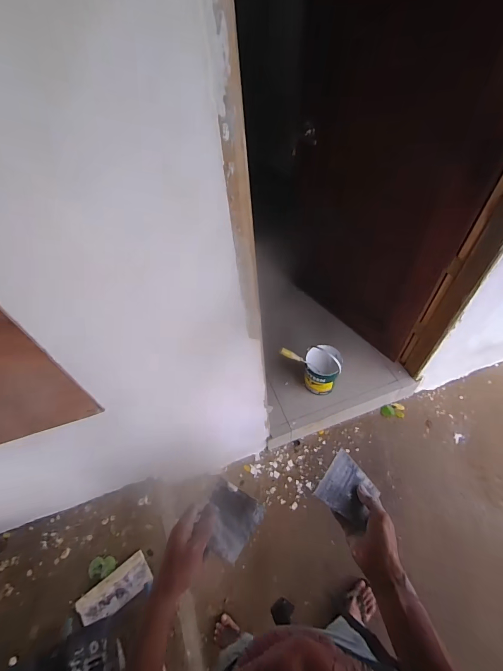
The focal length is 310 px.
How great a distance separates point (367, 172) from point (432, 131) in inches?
9.67

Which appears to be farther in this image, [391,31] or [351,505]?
[391,31]

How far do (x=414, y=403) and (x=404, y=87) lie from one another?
1386 mm

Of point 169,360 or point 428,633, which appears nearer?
point 428,633

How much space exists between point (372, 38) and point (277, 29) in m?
0.326

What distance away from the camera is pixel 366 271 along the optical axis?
1.393 metres

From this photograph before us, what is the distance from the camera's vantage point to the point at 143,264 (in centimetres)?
118.5

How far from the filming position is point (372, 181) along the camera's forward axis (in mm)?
1212

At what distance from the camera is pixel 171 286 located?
128.0cm

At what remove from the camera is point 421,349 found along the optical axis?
1.457m

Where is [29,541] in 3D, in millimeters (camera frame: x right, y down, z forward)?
(-839, 780, 1189)

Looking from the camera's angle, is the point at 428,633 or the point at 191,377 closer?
the point at 428,633

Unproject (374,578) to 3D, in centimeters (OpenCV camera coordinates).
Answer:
(18.2, 35.8, 46.3)

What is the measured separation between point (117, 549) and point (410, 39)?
77.80 inches

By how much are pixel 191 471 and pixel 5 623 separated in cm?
74.5

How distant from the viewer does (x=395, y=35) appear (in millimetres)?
977

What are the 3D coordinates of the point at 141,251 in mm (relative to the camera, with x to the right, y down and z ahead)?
(-405, -310, 1157)

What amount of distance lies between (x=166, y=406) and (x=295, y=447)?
657 millimetres

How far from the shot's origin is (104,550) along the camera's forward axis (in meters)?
1.164

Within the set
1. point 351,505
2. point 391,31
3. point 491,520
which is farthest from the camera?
point 491,520

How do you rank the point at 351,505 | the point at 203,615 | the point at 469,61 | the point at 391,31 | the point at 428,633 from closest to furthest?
1. the point at 428,633
2. the point at 351,505
3. the point at 469,61
4. the point at 391,31
5. the point at 203,615

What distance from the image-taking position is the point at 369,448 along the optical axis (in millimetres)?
1555

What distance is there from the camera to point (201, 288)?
52.61 inches
